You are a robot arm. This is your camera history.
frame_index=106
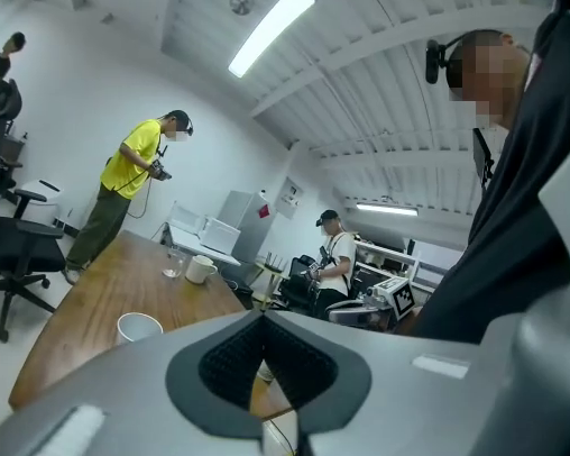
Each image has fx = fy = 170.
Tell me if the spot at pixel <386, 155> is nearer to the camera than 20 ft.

yes

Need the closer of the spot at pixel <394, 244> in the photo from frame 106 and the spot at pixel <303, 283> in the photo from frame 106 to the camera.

the spot at pixel <303, 283> in the photo from frame 106

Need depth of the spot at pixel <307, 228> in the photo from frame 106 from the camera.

10.9 ft

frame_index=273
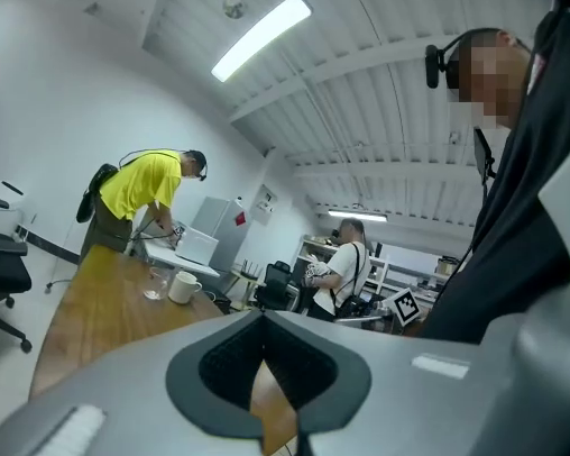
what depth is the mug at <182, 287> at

1.8 ft

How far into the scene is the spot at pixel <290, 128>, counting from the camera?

7.6 ft

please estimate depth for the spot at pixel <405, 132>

5.3 ft

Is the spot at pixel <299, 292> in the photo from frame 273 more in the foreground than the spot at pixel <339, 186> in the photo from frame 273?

yes

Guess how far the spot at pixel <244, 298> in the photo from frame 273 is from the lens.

7.1 ft

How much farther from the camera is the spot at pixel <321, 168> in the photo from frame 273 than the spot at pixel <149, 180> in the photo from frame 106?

4.0 ft

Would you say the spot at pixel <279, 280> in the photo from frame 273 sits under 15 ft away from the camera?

yes

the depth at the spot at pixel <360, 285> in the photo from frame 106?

8.8 ft

